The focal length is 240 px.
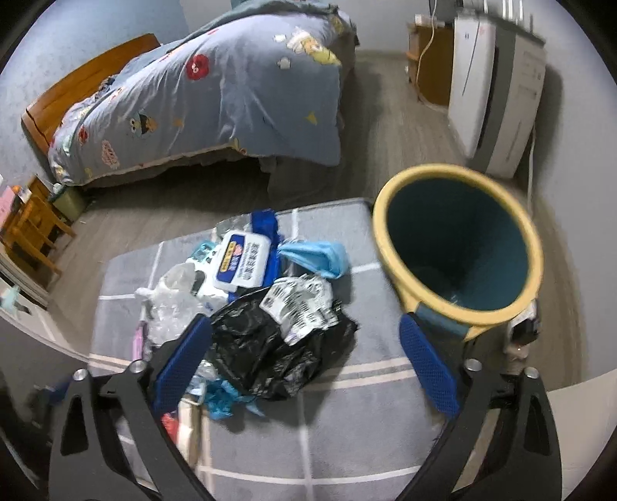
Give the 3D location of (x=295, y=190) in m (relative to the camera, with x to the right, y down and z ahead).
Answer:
(-0.029, -0.182, 0.679)

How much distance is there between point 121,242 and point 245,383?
93.3cm

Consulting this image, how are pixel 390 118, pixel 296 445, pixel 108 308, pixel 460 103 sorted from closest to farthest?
1. pixel 296 445
2. pixel 108 308
3. pixel 460 103
4. pixel 390 118

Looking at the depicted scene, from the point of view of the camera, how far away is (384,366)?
0.700 feet

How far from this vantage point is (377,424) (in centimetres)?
18.1

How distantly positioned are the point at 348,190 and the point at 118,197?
3.924 ft

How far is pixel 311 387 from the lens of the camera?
0.217 metres

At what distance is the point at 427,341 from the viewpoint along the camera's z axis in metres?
0.078

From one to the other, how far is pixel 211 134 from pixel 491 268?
0.707 m

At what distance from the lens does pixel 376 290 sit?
0.262m

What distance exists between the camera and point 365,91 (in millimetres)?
1194

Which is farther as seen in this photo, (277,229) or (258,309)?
(277,229)

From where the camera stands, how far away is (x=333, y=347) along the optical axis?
20.8cm

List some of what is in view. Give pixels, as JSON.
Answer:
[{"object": "white appliance", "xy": [474, 81]}]

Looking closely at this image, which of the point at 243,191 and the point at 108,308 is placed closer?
the point at 108,308

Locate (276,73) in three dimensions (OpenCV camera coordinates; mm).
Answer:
(-60, -372, 387)

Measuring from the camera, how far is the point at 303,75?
0.380 m

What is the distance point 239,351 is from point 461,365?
173 millimetres
